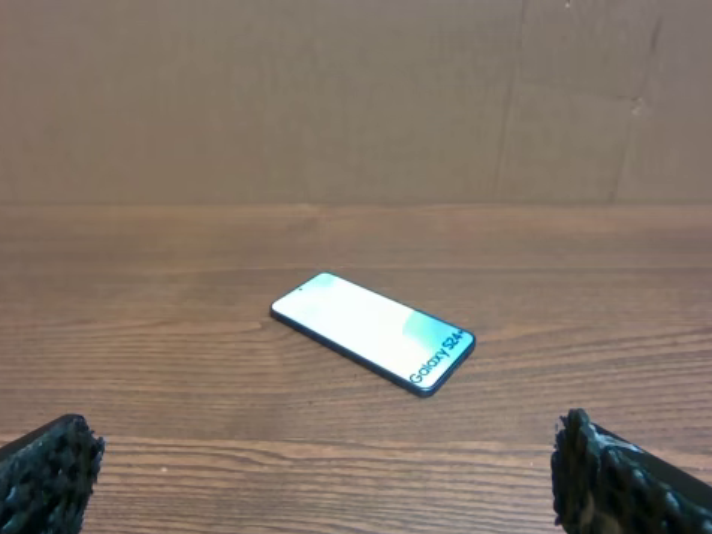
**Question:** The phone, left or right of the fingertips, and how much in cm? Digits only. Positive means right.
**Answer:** 4.4

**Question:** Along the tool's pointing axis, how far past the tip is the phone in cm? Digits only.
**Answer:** 24.7

